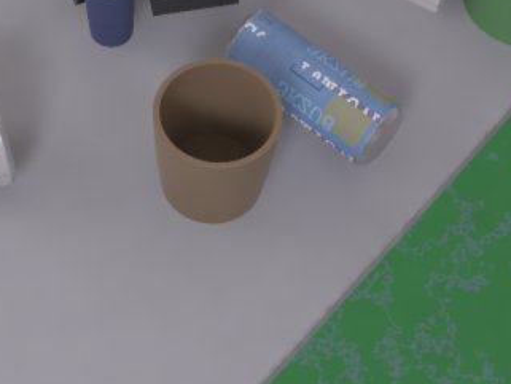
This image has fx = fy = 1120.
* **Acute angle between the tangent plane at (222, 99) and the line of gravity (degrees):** 3
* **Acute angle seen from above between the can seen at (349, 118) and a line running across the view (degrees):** 40
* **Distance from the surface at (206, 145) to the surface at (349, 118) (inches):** 4.3
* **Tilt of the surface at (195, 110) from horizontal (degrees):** 86
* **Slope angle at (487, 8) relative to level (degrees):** 90
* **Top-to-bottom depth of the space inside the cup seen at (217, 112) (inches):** 3.2
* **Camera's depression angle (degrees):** 61
